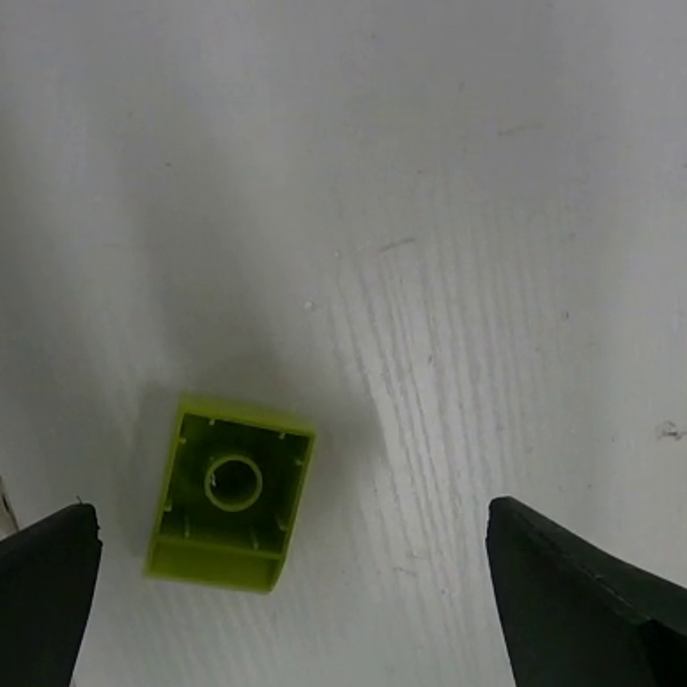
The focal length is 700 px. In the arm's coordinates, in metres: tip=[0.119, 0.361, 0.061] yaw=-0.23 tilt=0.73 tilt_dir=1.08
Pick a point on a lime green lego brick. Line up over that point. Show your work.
Lime green lego brick: at (231, 491)
Going straight down, the gripper lands at: (280, 498)
Offset right in the picture ≈ -0.011 m
Offset up in the picture ≈ 0.003 m
Picture right, in the arm's axes = (cos(yaw), sin(yaw)) = (cos(-0.23), sin(-0.23)) = (0.974, -0.228)
Picture up, in the arm's axes = (-sin(yaw), cos(yaw)) = (0.228, 0.974)
Move = offset right × picture right + offset up × picture up = -0.011 × (0.974, -0.228) + 0.003 × (0.228, 0.974) = (-0.010, 0.005) m
New position = tip + move = (0.119, 0.361) + (-0.010, 0.005) = (0.109, 0.366) m
Length of the move = √((-0.010)² + 0.005²) = 0.011 m
Lined up before the move (within 0.02 m)? 0.011 < 0.02, so yes
